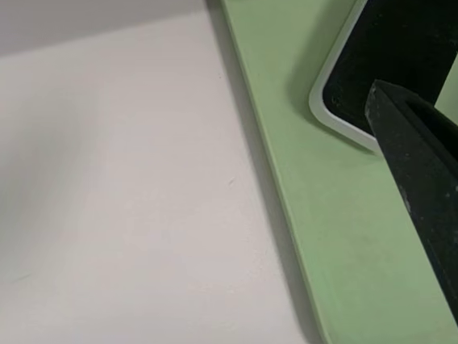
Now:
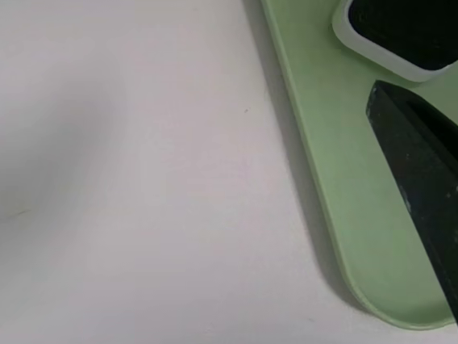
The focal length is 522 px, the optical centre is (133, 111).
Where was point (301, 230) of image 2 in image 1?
[282, 291]
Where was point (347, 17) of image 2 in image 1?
[322, 96]
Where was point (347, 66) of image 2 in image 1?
[322, 140]
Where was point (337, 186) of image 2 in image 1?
[314, 250]
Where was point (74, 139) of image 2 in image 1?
[76, 205]
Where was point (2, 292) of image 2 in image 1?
out of view
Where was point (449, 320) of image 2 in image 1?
out of view
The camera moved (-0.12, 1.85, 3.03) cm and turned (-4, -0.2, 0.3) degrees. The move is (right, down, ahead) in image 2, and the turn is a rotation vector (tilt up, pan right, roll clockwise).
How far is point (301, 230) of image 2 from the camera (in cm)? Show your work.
In image 1: (282, 291)
Lens distortion: small
Corrected for the turn = (282, 291) rotated by (4, 0.2, -0.3) degrees = (282, 251)
Parallax in y = 251 − 230 = 21 px
Pixels from centre = 251 − 111 = 140 px
Depth = (focal length × move down − pixels from centre × move ahead) ÷ parallax = (522 × 1.85 − 140 × 3.03) ÷ 21 = (965.7 − 424.2) ÷ 21 = 541.5 ÷ 21 = 25.8 cm
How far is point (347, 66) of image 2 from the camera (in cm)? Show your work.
In image 1: (322, 140)
Lens distortion: small
Corrected for the turn = (322, 140) rotated by (4, 0.2, -0.3) degrees = (324, 103)
Parallax in y = 103 − 66 = 37 px
Pixels from centre = 103 − 111 = -8 px
Depth = (focal length × move down − pixels from centre × move ahead) ÷ parallax = (522 × 1.85 − (-8) × 3.03) ÷ 37 = (965.7 − (-24.24)) ÷ 37 = 989.94 ÷ 37 = 26.8 cm
